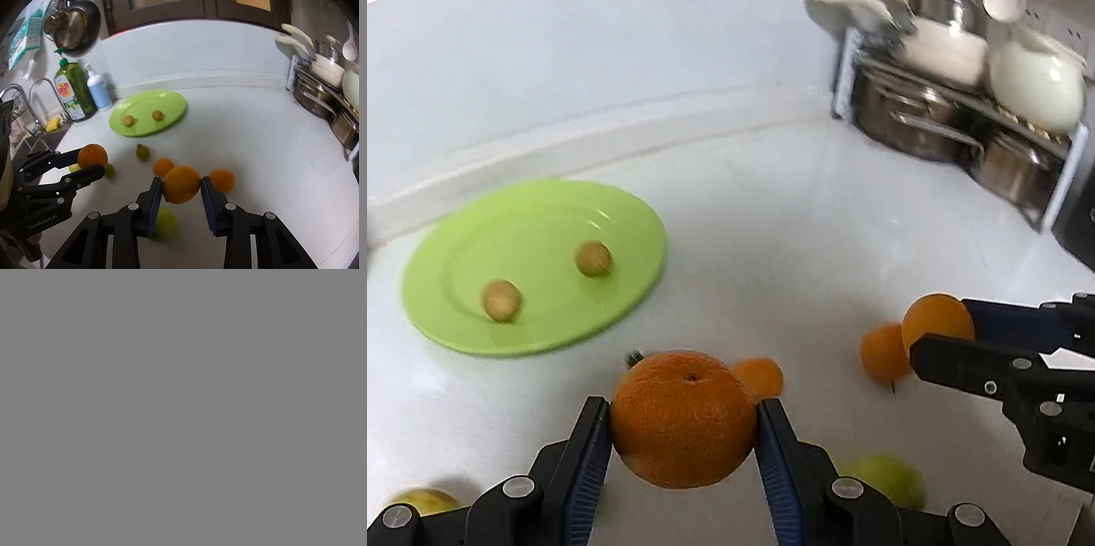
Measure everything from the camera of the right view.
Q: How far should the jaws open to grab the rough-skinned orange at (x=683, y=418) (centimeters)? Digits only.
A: 3.8
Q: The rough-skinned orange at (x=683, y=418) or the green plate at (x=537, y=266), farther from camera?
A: green plate
